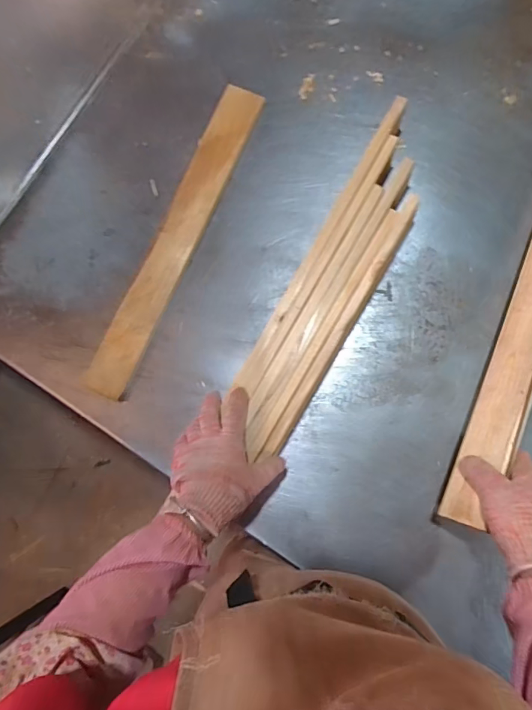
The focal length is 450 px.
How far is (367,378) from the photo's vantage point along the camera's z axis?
60.7 centimetres

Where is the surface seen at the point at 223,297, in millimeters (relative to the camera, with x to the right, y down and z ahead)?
(-58, -78, 635)

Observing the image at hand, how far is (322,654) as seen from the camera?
0.241 m

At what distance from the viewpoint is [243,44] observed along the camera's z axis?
686 millimetres

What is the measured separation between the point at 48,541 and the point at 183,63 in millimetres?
1193

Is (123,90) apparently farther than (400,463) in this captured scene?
Yes

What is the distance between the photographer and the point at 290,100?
0.674 metres

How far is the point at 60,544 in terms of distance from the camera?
125.4cm

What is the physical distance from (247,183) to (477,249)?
338mm

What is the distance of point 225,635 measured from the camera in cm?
25.6

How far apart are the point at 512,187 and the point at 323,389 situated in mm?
391

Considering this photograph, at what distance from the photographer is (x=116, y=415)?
618 millimetres

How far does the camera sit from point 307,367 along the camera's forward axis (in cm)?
56.5

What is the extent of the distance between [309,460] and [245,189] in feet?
1.293

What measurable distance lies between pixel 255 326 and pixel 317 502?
0.259 meters

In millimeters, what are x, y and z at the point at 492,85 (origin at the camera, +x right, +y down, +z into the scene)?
(324, -380, 648)

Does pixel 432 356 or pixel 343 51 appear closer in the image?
pixel 432 356

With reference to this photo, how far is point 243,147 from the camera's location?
66.9 centimetres

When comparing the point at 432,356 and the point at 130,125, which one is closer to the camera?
the point at 432,356

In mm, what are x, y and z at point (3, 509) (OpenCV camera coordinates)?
(-681, 407, 1175)

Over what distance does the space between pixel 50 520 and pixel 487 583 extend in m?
1.142
